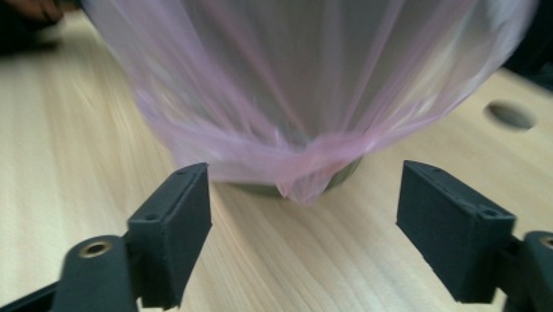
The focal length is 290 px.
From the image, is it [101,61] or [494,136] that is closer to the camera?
[494,136]

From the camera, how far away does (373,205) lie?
23.9 cm

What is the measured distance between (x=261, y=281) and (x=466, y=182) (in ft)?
0.66

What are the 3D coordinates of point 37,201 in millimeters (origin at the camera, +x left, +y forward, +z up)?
(184, 224, -35)

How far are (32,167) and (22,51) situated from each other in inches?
8.59

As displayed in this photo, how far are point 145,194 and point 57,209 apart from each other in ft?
0.21

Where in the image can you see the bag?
(298, 77)

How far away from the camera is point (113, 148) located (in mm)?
264

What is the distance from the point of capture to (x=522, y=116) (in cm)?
32.9

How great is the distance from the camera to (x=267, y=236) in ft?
0.71

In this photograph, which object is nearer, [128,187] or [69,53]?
[128,187]

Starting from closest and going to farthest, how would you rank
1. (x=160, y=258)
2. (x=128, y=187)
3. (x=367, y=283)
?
(x=160, y=258) → (x=367, y=283) → (x=128, y=187)

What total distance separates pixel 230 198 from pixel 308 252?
2.93 inches

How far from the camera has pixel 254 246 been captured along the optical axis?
0.21m

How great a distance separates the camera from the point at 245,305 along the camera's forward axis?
0.604 feet

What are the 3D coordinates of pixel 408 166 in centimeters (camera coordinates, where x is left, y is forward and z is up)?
(-4.4, 9.6, -0.3)

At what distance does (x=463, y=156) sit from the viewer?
0.919 feet

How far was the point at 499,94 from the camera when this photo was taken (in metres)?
0.35
